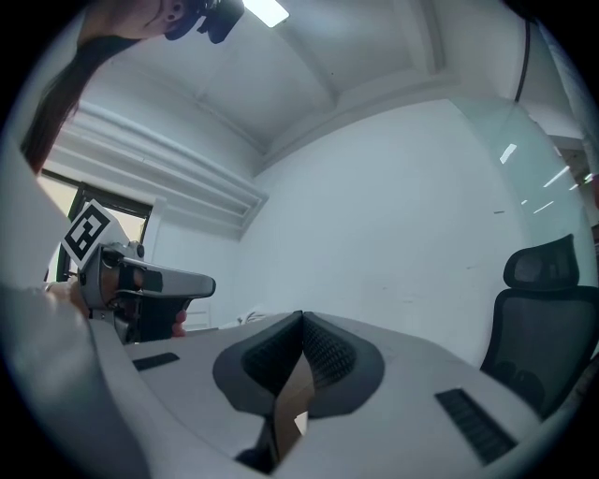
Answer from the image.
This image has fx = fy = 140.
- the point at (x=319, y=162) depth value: 1.38m.
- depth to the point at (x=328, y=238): 1.10m.
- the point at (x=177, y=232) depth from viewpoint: 1.30m.
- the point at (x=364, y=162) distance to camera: 1.07m.
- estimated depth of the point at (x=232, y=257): 1.83m.
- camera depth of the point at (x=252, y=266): 1.61m.
